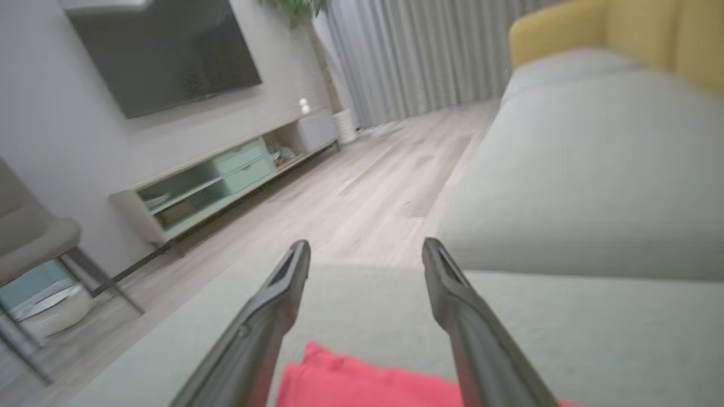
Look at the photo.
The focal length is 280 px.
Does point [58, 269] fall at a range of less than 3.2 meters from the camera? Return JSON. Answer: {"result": true}
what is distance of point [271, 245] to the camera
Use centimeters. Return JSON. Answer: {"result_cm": 148.3}
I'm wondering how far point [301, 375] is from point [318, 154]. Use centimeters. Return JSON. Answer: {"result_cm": 322.7}
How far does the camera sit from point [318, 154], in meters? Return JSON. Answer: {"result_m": 3.249}
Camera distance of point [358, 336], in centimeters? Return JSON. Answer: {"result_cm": 28.4}
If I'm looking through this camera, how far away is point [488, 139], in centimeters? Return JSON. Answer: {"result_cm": 80.0}
